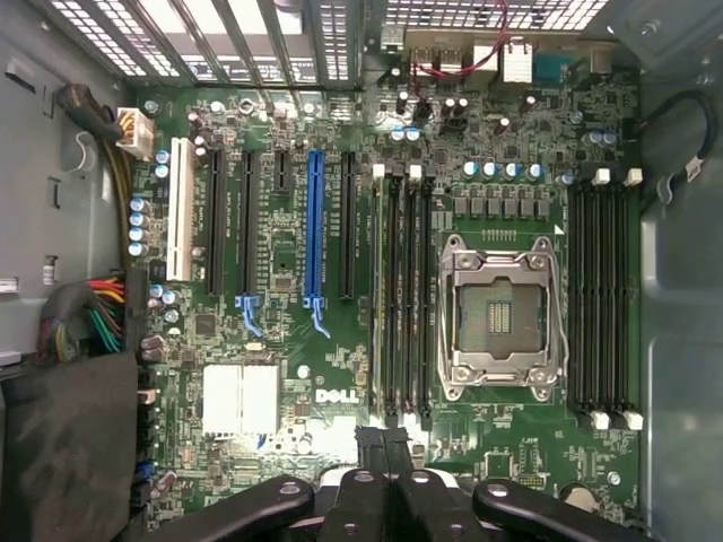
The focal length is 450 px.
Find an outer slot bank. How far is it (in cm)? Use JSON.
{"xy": [603, 294], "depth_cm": 27.8}
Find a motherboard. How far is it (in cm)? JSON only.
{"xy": [520, 136], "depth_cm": 28.5}
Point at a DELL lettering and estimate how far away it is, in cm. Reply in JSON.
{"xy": [337, 396], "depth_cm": 27.7}
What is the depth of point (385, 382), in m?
0.276
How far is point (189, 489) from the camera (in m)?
0.274
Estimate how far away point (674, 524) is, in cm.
25.2
